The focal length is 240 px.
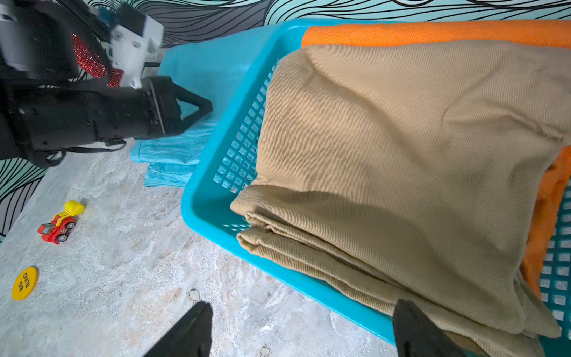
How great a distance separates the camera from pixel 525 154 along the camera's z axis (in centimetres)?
17.3

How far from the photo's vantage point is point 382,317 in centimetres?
15.9

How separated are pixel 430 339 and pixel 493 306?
0.108 m

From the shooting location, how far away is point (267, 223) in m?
0.208

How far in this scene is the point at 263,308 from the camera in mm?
283

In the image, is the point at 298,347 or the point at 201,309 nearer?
the point at 201,309

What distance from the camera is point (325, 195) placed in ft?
0.742

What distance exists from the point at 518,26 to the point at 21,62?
417mm

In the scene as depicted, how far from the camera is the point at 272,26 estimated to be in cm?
42.2

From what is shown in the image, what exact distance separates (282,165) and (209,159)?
8.9 centimetres

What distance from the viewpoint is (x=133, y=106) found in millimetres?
287

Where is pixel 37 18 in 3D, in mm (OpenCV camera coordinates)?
(-209, -126, 207)

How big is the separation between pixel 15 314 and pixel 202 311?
1.864 feet

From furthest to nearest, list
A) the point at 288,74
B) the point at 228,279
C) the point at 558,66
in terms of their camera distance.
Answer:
the point at 228,279
the point at 288,74
the point at 558,66

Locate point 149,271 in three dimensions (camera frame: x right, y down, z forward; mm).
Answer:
(-206, 132, 363)

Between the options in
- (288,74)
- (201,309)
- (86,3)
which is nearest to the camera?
(201,309)

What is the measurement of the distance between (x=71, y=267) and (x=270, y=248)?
433 millimetres

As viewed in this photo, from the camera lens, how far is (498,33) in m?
0.192

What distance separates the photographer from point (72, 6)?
56.6cm

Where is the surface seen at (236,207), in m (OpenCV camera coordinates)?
(-0.047, 0.026, 0.231)

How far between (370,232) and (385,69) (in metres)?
0.152

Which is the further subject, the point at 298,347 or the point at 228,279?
the point at 228,279

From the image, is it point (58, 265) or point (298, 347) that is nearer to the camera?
point (298, 347)
